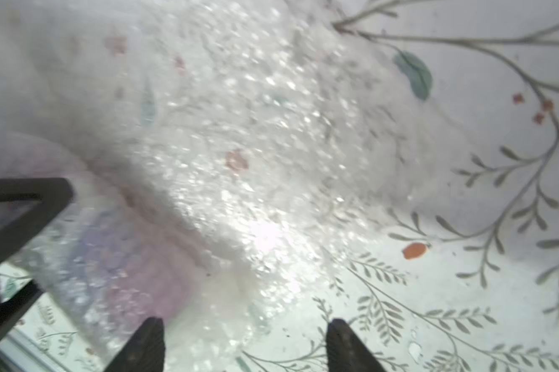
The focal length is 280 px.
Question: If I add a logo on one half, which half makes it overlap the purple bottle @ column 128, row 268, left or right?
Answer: left

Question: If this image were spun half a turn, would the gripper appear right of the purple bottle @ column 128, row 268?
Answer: no

